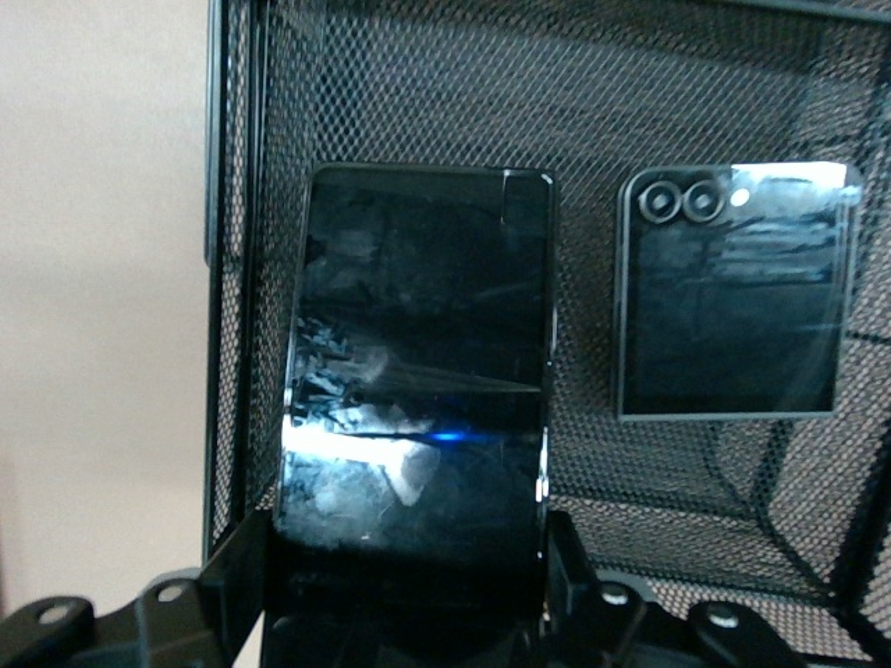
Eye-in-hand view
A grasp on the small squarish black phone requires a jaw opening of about 7.3 cm.
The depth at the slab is 13.8 cm.
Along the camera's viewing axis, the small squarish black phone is 17.0 cm out.
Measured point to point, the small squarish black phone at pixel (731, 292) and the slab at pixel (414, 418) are 10.9 cm apart.
